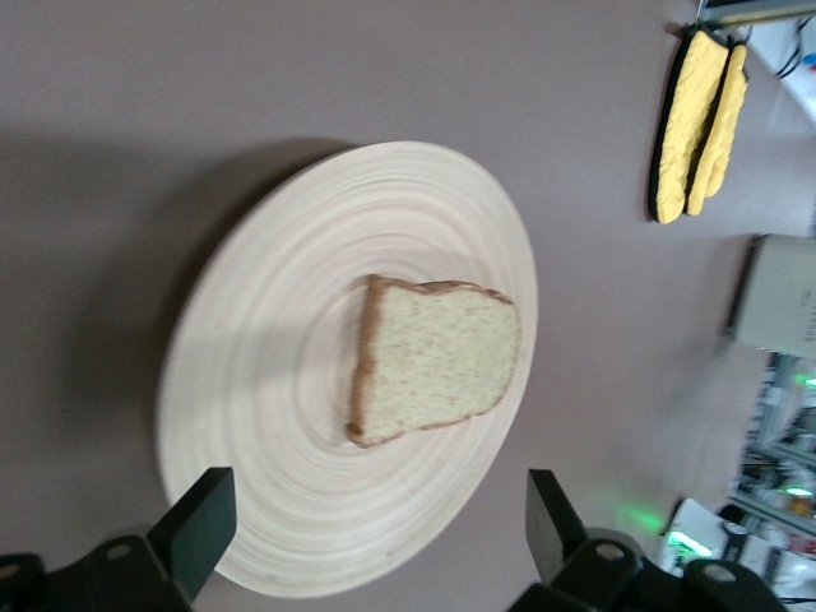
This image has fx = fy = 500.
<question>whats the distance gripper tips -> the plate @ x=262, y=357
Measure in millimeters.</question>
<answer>138</answer>
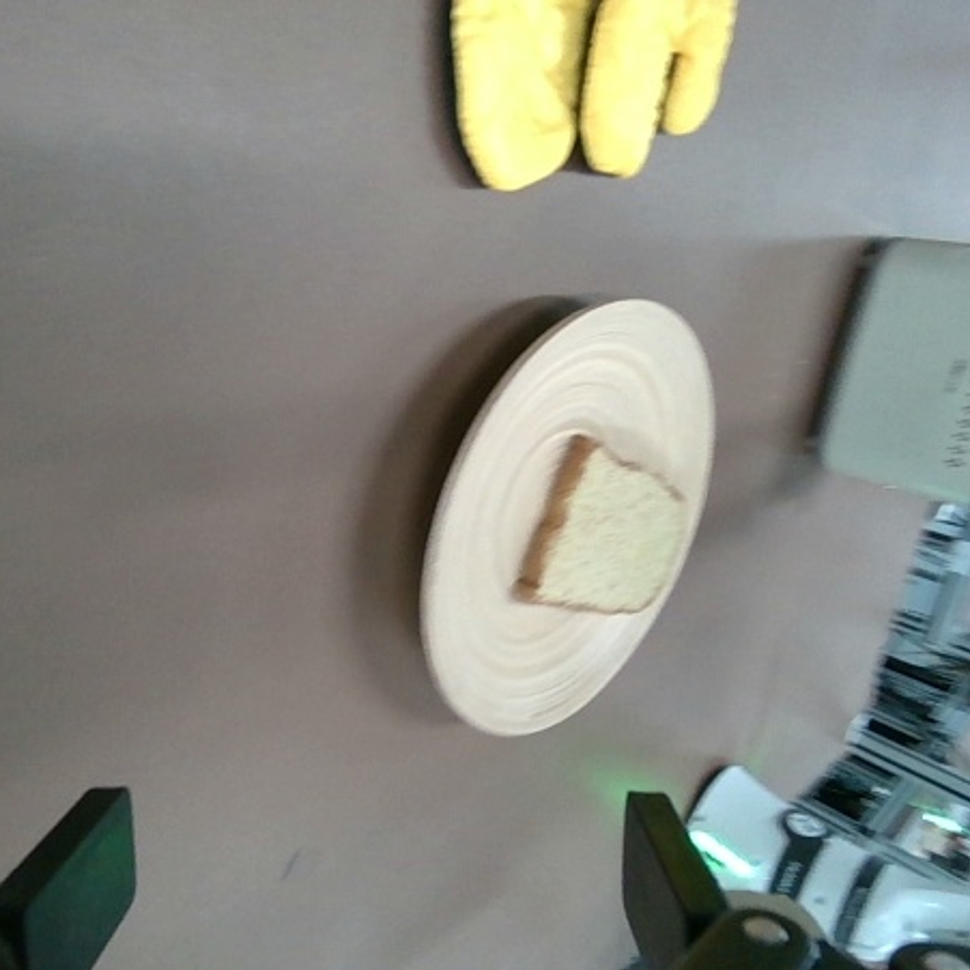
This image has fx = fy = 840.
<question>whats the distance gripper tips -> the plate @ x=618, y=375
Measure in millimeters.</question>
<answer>443</answer>
